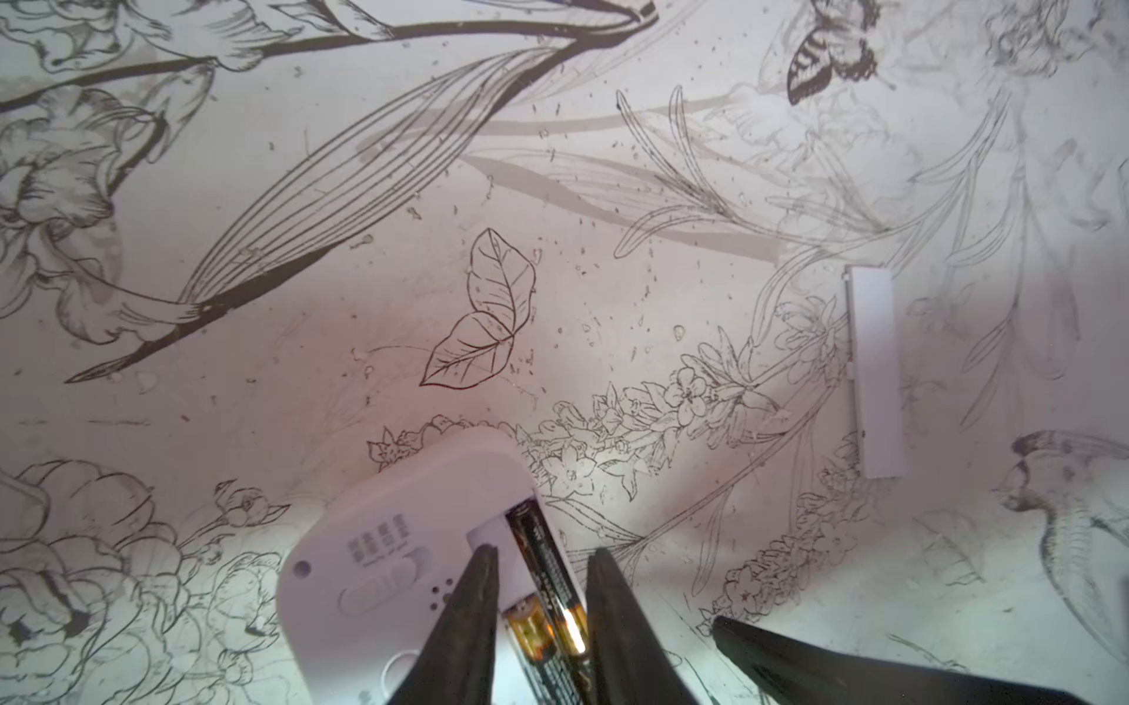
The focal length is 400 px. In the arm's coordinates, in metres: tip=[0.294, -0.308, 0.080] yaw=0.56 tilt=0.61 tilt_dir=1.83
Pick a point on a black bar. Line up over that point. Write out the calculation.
Black bar: at (857, 668)
Where the gripper would land: (529, 534)
Offset right in the picture ≈ 0.084 m
Offset up in the picture ≈ -0.030 m
Picture right, in the arm's axes = (cos(yaw), sin(yaw)) = (cos(0.56), sin(0.56)) = (0.847, 0.531)
Picture up, in the arm's axes = (-sin(yaw), cos(yaw)) = (-0.531, 0.847)
Move = offset right · picture right + offset up · picture up = 0.084 · (0.847, 0.531) + (-0.030) · (-0.531, 0.847) = (0.087, 0.019) m
Target = tip + move = (0.294, -0.308) + (0.087, 0.019) = (0.381, -0.289) m
Length of the move = √(0.087² + 0.019²) = 0.089 m
Lined up before moving (within 0.02 m)? 0.089 ≥ 0.02, so no
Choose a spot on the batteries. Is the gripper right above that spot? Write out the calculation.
Batteries: at (542, 571)
Where the gripper would land: (529, 534)
Offset right in the picture ≈ 0.003 m
Offset up in the picture ≈ -0.010 m
Picture right, in the arm's axes = (cos(yaw), sin(yaw)) = (cos(0.56), sin(0.56)) = (0.847, 0.531)
Picture up, in the arm's axes = (-sin(yaw), cos(yaw)) = (-0.531, 0.847)
Move = offset right · picture right + offset up · picture up = 0.003 · (0.847, 0.531) + (-0.010) · (-0.531, 0.847) = (0.008, -0.007) m
Target = tip + move = (0.294, -0.308) + (0.008, -0.007) = (0.302, -0.315) m
Length of the move = √(0.008² + (-0.007)²) = 0.011 m
Lined up (within 0.02 m)? 0.011 < 0.02, so yes
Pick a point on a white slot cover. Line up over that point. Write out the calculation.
White slot cover: at (874, 371)
Where the gripper would land: (529, 534)
Offset right in the picture ≈ 0.177 m
Offset up in the picture ≈ 0.049 m
Picture right, in the arm's axes = (cos(yaw), sin(yaw)) = (cos(0.56), sin(0.56)) = (0.847, 0.531)
Picture up, in the arm's axes = (-sin(yaw), cos(yaw)) = (-0.531, 0.847)
Move = offset right · picture right + offset up · picture up = 0.177 · (0.847, 0.531) + 0.049 · (-0.531, 0.847) = (0.124, 0.135) m
Target = tip + move = (0.294, -0.308) + (0.124, 0.135) = (0.418, -0.173) m
Length of the move = √(0.124² + 0.135²) = 0.183 m
Lined up before moving (within 0.02 m)? 0.183 ≥ 0.02, so no
